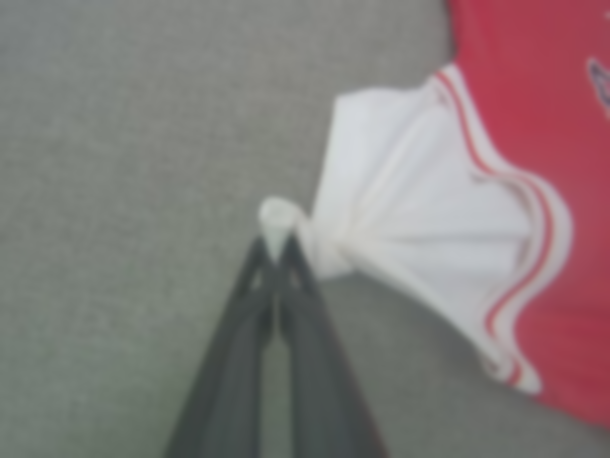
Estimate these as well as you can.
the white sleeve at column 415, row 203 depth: 15.0 cm
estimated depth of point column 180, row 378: 12.1 cm
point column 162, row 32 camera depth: 16.6 cm
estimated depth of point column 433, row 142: 16.0 cm
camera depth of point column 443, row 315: 13.8 cm
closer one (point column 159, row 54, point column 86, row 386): point column 86, row 386
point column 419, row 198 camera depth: 15.1 cm
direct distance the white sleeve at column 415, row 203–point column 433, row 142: 3.4 cm
